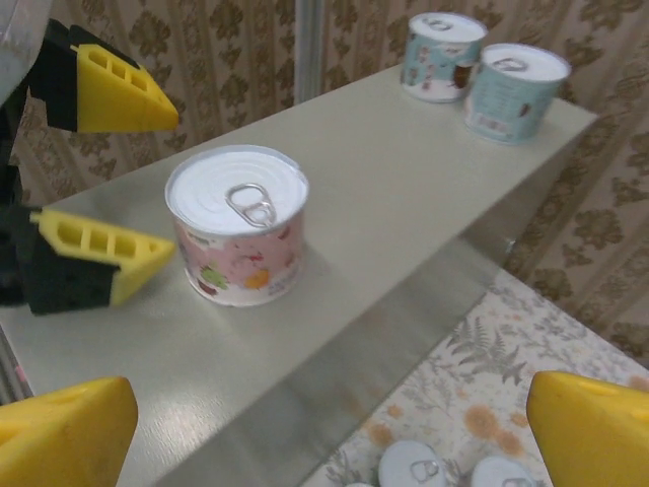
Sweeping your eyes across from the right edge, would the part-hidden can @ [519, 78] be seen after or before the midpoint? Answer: before
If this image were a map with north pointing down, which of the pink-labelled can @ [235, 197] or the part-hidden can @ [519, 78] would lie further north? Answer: the pink-labelled can
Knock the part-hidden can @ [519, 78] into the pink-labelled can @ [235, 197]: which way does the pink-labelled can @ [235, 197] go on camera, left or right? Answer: left
